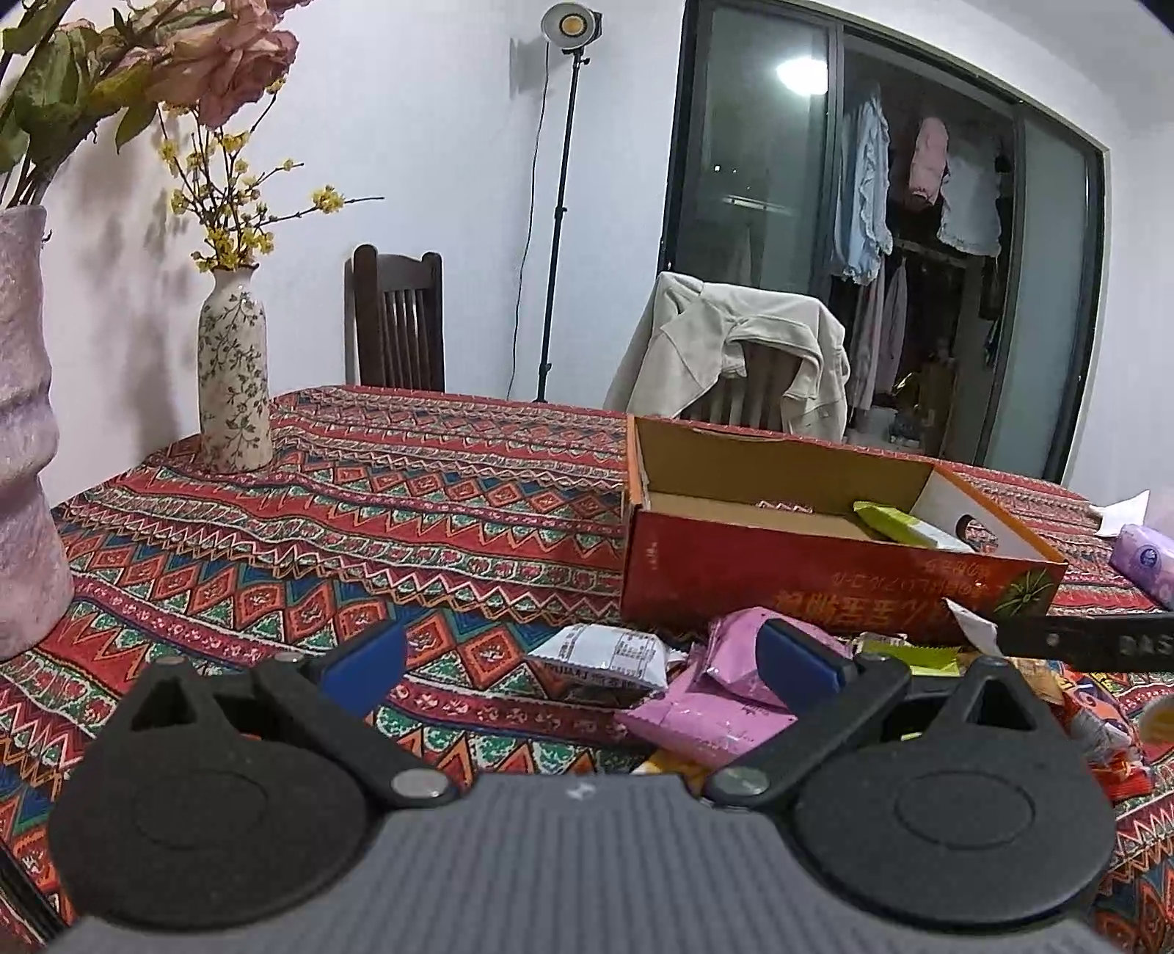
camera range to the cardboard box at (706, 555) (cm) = 28.9
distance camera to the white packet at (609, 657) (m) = 0.232
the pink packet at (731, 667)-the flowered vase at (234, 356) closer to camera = pink packet
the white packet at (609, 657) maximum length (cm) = 5.7
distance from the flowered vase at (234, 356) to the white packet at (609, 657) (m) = 0.418
